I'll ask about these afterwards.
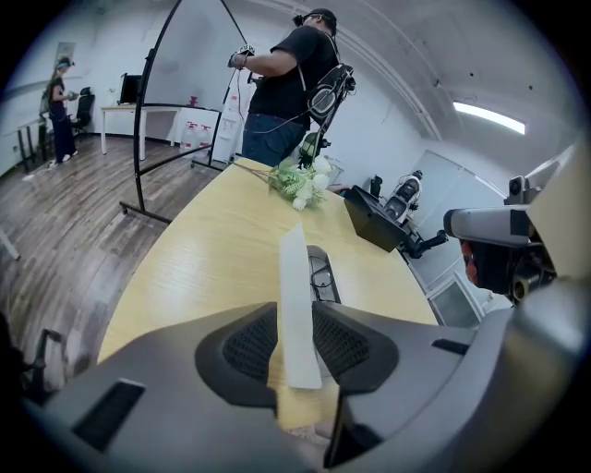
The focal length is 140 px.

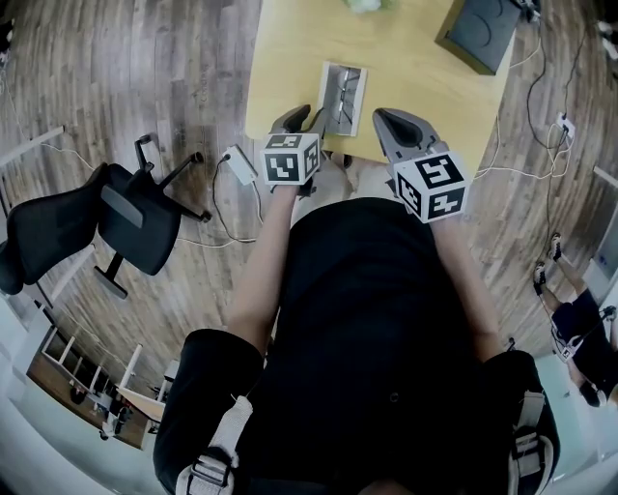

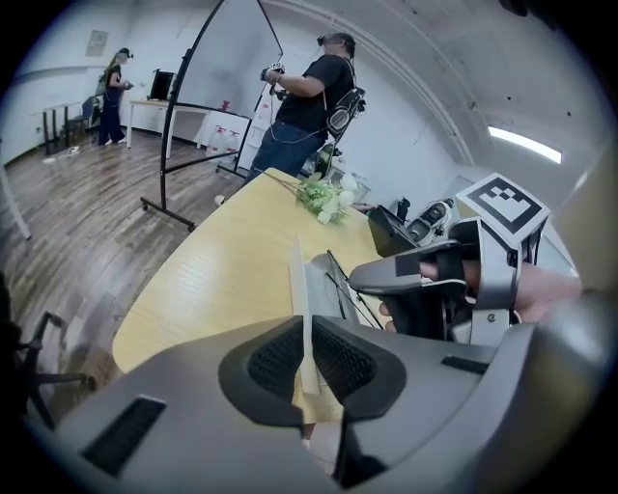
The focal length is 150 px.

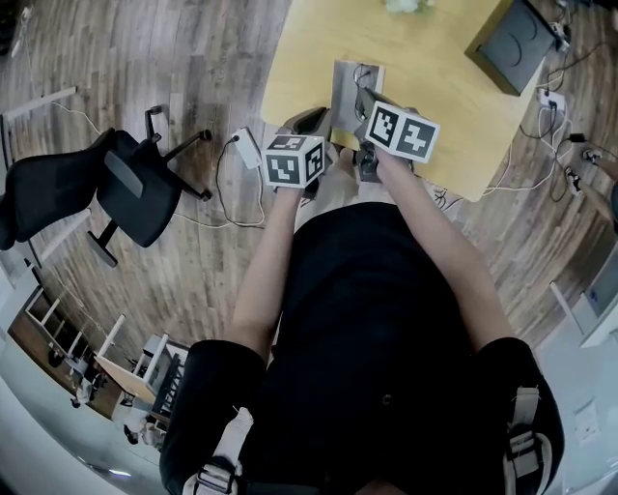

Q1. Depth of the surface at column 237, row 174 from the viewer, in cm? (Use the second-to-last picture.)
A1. 194.7

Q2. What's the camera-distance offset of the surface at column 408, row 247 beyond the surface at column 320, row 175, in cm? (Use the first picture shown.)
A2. 204.7

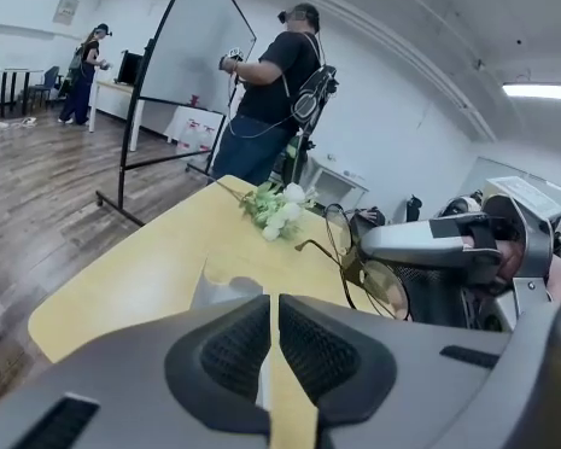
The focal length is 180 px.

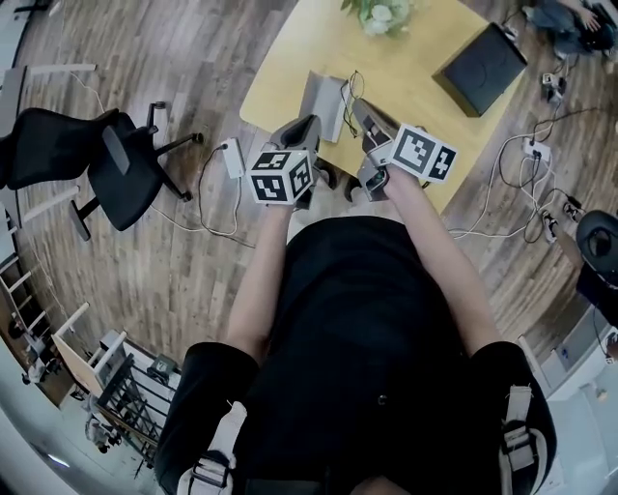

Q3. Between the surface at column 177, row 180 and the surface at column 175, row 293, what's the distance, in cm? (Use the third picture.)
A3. 204.2

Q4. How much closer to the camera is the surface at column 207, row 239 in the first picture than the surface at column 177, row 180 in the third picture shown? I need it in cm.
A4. 115.1

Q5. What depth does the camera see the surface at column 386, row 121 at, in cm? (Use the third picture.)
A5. 223.7

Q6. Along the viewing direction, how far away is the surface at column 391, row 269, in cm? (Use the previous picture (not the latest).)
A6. 13.0

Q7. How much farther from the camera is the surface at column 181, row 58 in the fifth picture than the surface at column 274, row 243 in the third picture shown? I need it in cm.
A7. 59.2

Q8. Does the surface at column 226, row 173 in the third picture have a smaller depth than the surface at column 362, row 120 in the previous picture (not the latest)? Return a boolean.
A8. True

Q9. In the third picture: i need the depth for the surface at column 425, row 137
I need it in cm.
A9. 232.1

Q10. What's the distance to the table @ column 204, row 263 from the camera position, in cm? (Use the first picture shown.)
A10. 15.3

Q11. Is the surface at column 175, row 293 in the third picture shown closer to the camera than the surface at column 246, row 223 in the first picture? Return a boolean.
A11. True

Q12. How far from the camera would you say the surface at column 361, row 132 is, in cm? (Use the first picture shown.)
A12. 253.2

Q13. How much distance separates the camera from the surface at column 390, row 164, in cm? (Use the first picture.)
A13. 298.8

